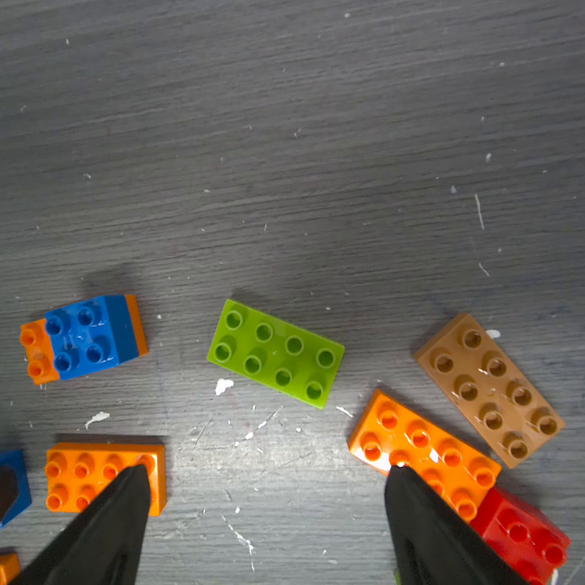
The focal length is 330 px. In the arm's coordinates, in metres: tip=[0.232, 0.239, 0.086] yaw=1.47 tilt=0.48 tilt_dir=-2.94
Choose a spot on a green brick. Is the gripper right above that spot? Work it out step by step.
Green brick: at (275, 352)
Spot straight below the gripper: (300, 404)
Offset right in the image ≈ -0.012 m
Offset up in the image ≈ 0.024 m
Image right, in the arm's axes = (cos(yaw), sin(yaw)) = (cos(1.47), sin(1.47)) = (0.101, 0.995)
Image up, in the arm's axes = (-sin(yaw), cos(yaw)) = (-0.995, 0.101)
Move = offset right × image right + offset up × image up = -0.012 × (0.101, 0.995) + 0.024 × (-0.995, 0.101) = (-0.025, -0.010) m
New position = tip + move = (0.232, 0.239) + (-0.025, -0.010) = (0.207, 0.229) m
Distance to move = √((-0.025)² + (-0.010)²) = 0.027 m
Lined up (within 0.02 m)? 0.027 ≥ 0.02, so no
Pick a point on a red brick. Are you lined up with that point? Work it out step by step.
Red brick: at (522, 532)
Spot straight below the gripper: (300, 404)
Offset right in the image ≈ 0.097 m
Offset up in the image ≈ -0.043 m
Image right, in the arm's axes = (cos(yaw), sin(yaw)) = (cos(1.47), sin(1.47)) = (0.101, 0.995)
Image up, in the arm's axes = (-sin(yaw), cos(yaw)) = (-0.995, 0.101)
Move = offset right × image right + offset up × image up = 0.097 × (0.101, 0.995) + (-0.043) × (-0.995, 0.101) = (0.053, 0.092) m
New position = tip + move = (0.232, 0.239) + (0.053, 0.092) = (0.285, 0.331) m
Distance to move = √(0.053² + 0.092²) = 0.106 m
Lined up (within 0.02 m)? 0.106 ≥ 0.02, so no
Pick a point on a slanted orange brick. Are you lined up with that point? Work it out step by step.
Slanted orange brick: at (423, 450)
Spot straight below the gripper: (300, 404)
Offset right in the image ≈ 0.058 m
Offset up in the image ≈ -0.018 m
Image right, in the arm's axes = (cos(yaw), sin(yaw)) = (cos(1.47), sin(1.47)) = (0.101, 0.995)
Image up, in the arm's axes = (-sin(yaw), cos(yaw)) = (-0.995, 0.101)
Move = offset right × image right + offset up × image up = 0.058 × (0.101, 0.995) + (-0.018) × (-0.995, 0.101) = (0.024, 0.056) m
New position = tip + move = (0.232, 0.239) + (0.024, 0.056) = (0.256, 0.295) m
Distance to move = √(0.024² + 0.056²) = 0.061 m
Lined up (within 0.02 m)? 0.061 ≥ 0.02, so no
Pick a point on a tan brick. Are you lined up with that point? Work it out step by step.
Tan brick: at (491, 390)
Spot straight below the gripper: (300, 404)
Offset right in the image ≈ 0.087 m
Offset up in the image ≈ 0.010 m
Image right, in the arm's axes = (cos(yaw), sin(yaw)) = (cos(1.47), sin(1.47)) = (0.101, 0.995)
Image up, in the arm's axes = (-sin(yaw), cos(yaw)) = (-0.995, 0.101)
Move = offset right × image right + offset up × image up = 0.087 × (0.101, 0.995) + 0.010 × (-0.995, 0.101) = (-0.001, 0.088) m
New position = tip + move = (0.232, 0.239) + (-0.001, 0.088) = (0.231, 0.327) m
Distance to move = √((-0.001)² + 0.088²) = 0.088 m
Lined up (within 0.02 m)? 0.088 ≥ 0.02, so no
